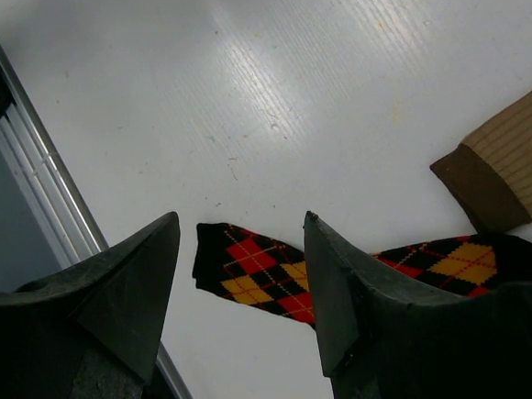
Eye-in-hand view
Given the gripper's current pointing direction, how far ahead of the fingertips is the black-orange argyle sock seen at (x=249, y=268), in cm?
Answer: 8.1cm
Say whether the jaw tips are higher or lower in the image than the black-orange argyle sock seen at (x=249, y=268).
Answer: higher
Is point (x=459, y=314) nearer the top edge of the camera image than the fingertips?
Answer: no
